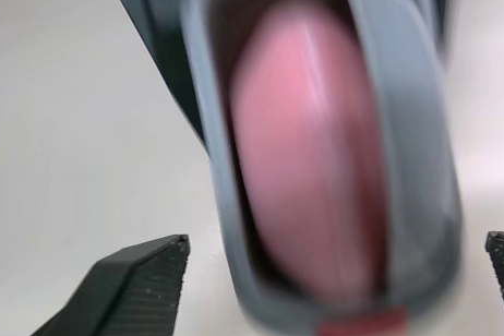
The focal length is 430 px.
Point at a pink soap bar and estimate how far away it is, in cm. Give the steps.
Position in the image: (302, 99)
Edges: (288, 0), (329, 303)
Size in pixels = √((329 − 288)² + (303 − 0)²) = 306 px
True size ≈ 6.2 cm
Depth = focal length × true size ÷ size in pixels = 430 × 6.2 ÷ 306 = 8.7 cm
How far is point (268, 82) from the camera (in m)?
0.08
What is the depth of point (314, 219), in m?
0.08
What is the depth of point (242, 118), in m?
0.09
